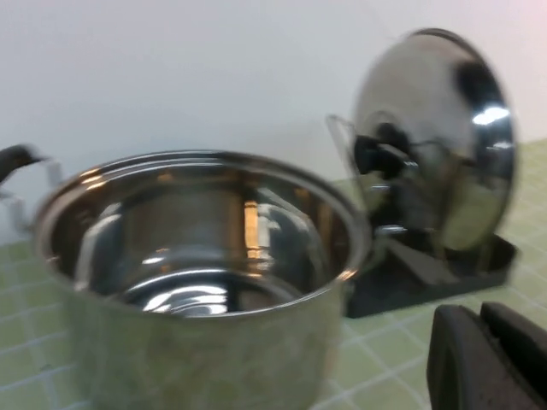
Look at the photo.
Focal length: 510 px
### Check whether the width of the pot lid is under 0.3 m.
[A] No
[B] Yes
B

### Work out how far the pot lid is from the camera's viewpoint.
[A] 0.44 m
[B] 0.85 m
A

